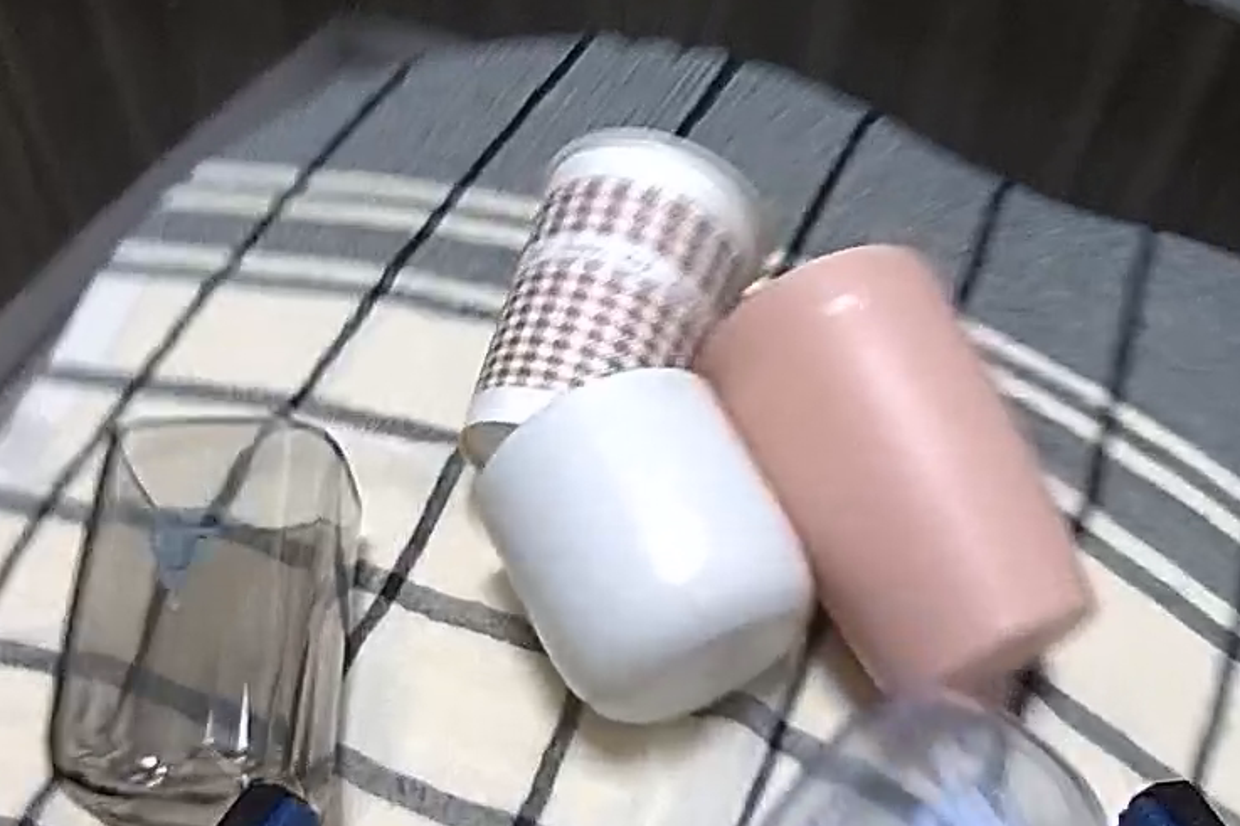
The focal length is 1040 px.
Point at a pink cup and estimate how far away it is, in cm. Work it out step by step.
Location: (862, 402)
Endpoints: (790, 270), (1008, 677)
Apparent size = √((1008 − 790)² + (677 − 270)²) = 462 px
Actual size ≈ 11.2 cm
Depth = focal length × actual size / apparent size = 1040 × 11.2 / 462 = 25.2 cm
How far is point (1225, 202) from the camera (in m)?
0.836
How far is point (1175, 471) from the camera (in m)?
0.321
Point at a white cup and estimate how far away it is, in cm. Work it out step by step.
Location: (646, 545)
Endpoints: (527, 611), (759, 477)
Apparent size = √((759 − 527)² + (611 − 477)²) = 268 px
Actual size ≈ 6.2 cm
Depth = focal length × actual size / apparent size = 1040 × 6.2 / 268 = 24.1 cm
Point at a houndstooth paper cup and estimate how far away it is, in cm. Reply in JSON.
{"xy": [646, 234], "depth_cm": 27.3}
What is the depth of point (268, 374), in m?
0.314
